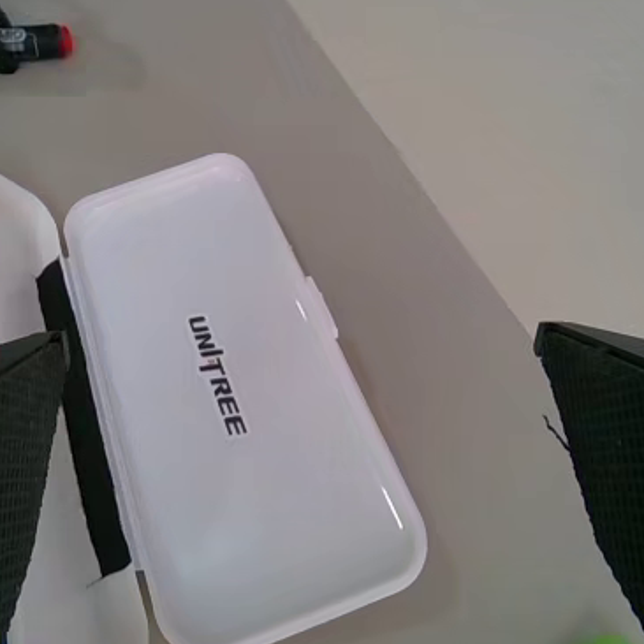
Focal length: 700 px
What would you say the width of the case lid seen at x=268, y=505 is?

3.4 inches.

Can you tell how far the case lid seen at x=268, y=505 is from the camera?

8.6 inches.

